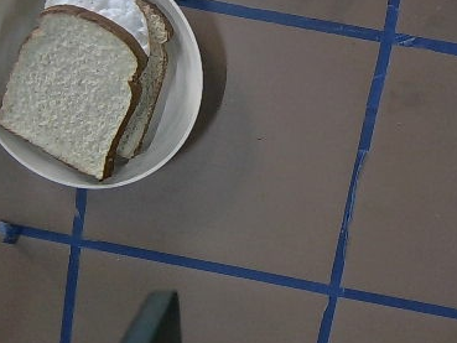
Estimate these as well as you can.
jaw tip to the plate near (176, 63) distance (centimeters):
37.2
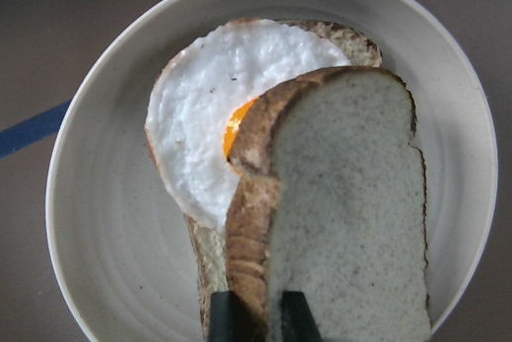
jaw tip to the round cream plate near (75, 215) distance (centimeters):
8.1
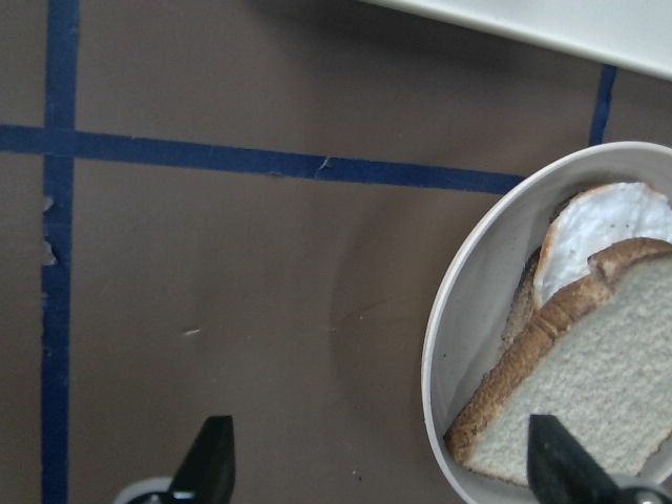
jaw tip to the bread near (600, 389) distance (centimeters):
13.1
